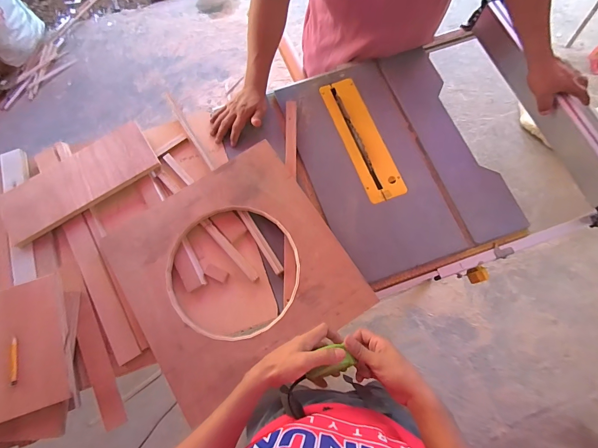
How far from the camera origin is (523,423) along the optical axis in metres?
1.247

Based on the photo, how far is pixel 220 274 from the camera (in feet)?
2.282

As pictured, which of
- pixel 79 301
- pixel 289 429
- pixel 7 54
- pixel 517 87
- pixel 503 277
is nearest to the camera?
pixel 289 429

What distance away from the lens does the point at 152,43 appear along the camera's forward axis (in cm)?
199.6

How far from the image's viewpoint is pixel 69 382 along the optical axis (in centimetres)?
58.3

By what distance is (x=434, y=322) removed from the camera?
1451 mm

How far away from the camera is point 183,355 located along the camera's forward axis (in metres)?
0.618

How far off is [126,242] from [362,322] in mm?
1118

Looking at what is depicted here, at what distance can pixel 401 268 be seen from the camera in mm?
723

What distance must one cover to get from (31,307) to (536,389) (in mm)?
1725

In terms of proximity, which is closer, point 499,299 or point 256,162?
point 256,162

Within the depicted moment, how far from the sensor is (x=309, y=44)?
3.195 ft

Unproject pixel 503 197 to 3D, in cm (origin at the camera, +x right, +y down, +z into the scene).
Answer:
(47.3, -6.0, 76.1)

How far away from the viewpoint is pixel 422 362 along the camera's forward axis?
55.21 inches

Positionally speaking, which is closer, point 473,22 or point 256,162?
point 256,162

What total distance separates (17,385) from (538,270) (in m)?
1.932

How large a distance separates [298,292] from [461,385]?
1076mm

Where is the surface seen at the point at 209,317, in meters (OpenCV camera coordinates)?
(-0.195, 0.204, 0.669)

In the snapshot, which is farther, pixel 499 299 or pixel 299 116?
pixel 499 299

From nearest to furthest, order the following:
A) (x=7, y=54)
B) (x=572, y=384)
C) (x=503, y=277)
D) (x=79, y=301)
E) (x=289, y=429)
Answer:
1. (x=289, y=429)
2. (x=79, y=301)
3. (x=572, y=384)
4. (x=503, y=277)
5. (x=7, y=54)

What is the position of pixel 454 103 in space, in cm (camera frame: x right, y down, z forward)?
(92.6, -72.0, 196.1)

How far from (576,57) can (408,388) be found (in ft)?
8.552

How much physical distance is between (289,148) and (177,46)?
1691mm
